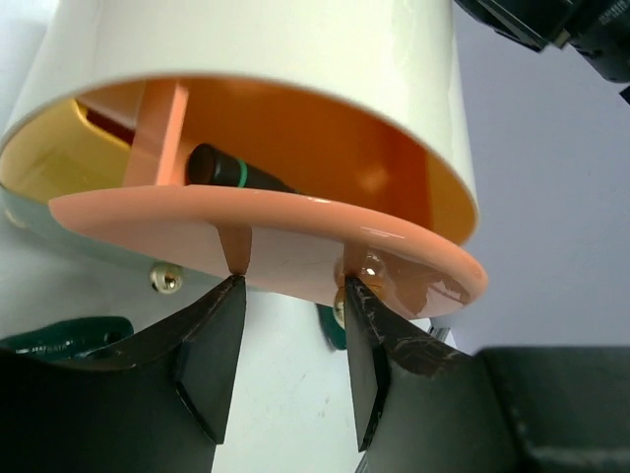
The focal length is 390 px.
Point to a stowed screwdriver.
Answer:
[231, 172]

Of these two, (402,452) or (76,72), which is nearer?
(402,452)

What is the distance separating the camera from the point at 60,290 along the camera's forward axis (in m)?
0.260

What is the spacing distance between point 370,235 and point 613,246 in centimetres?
64.9

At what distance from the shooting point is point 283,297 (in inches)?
16.99

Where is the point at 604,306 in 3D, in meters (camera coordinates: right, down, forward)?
(0.482, 0.108, 0.619)

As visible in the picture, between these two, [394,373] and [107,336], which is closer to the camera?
[394,373]

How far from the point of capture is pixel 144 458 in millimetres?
68

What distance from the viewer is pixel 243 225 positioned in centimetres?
10.7

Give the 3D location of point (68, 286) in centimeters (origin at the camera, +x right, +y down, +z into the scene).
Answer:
(-16.5, 3.2, 26.4)

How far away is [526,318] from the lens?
696mm

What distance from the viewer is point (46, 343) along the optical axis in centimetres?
23.3

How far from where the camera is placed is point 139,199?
0.105 metres

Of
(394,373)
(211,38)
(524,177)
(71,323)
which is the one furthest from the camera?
(524,177)

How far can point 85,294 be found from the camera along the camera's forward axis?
0.272 metres

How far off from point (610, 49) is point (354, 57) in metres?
0.254

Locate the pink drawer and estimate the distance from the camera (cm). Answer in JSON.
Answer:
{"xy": [276, 222], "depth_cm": 10.4}

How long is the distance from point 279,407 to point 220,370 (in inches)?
12.47

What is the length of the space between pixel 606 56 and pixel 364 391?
0.316m
